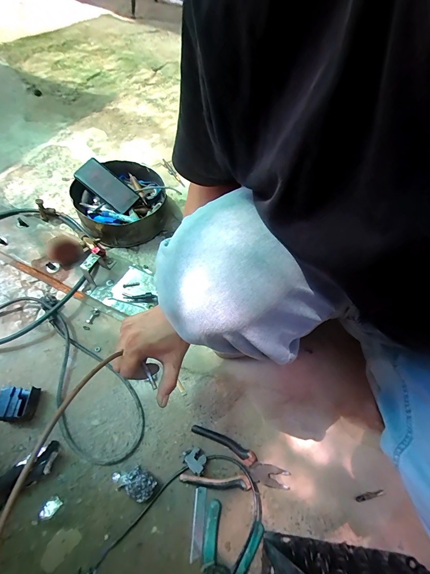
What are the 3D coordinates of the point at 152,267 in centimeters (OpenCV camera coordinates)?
(-16.4, -5.2, 72.1)

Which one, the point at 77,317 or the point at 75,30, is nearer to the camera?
the point at 77,317

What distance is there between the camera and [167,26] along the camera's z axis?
5.290ft

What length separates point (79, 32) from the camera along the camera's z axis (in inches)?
57.92

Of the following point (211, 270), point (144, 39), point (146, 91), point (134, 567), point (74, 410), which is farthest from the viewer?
point (144, 39)

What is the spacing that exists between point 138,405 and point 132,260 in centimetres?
35.3

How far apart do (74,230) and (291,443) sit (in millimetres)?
716

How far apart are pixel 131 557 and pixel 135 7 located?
7.908 ft

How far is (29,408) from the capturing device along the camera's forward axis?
51.8 cm

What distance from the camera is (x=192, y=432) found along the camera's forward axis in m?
0.538

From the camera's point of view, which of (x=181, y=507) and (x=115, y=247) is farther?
(x=115, y=247)

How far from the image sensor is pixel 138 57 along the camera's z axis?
1.350 meters

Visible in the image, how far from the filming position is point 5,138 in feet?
3.115

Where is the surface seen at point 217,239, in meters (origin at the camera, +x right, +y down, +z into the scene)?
(0.002, -0.038, 0.220)

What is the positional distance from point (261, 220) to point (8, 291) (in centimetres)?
68.3

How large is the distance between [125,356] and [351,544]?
1.619ft

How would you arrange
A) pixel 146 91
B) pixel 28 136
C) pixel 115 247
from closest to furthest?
pixel 115 247, pixel 28 136, pixel 146 91

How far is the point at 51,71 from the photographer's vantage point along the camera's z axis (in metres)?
1.200

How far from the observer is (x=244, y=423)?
0.550m

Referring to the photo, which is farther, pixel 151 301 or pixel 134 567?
pixel 151 301

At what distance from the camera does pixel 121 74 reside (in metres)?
1.229

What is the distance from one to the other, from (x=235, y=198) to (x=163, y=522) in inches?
20.75

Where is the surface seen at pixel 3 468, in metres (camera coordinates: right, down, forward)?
(-0.367, 0.315, 0.479)
